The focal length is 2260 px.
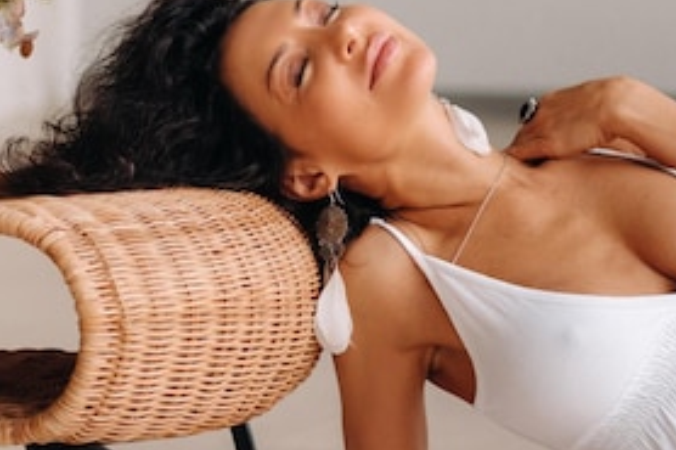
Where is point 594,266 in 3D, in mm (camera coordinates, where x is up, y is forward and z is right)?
(-44, 2441, 276)

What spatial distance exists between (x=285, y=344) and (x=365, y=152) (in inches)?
9.1

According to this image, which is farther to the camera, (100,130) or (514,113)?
(514,113)

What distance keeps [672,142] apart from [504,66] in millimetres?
7303

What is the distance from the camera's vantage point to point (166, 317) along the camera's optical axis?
232 cm

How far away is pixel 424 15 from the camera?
388 inches

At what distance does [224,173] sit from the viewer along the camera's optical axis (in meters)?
2.52

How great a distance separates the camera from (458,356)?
2510mm

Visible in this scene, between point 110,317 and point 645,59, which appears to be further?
point 645,59

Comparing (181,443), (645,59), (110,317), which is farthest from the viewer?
(645,59)

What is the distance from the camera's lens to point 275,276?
8.06ft

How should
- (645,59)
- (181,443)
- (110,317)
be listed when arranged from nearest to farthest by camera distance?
(110,317) < (181,443) < (645,59)

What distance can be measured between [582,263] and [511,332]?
0.37ft

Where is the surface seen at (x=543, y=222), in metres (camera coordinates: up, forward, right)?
(0.00, 2.49, 0.23)

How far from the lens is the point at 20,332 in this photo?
4485mm

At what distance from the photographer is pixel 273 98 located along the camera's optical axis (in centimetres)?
243

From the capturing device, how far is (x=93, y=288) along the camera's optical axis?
89.1 inches

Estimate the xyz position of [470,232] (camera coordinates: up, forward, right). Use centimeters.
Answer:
(-1, 250, 15)

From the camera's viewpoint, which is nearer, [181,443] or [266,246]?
[266,246]

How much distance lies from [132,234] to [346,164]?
0.27 meters

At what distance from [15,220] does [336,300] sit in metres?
0.40

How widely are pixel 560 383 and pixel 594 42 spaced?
7378mm

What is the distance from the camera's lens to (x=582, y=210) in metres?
2.50
